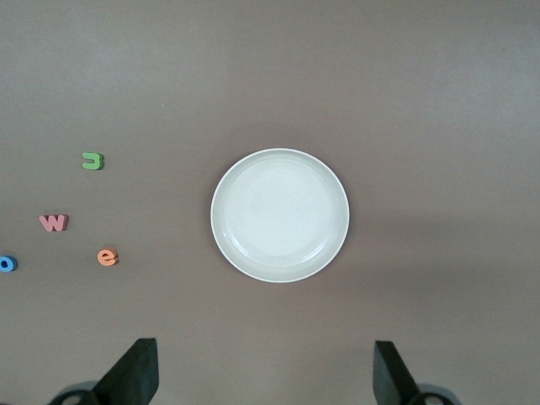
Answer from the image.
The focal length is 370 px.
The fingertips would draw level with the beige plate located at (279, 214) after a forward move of 15 in.
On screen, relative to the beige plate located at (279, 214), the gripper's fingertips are lower.
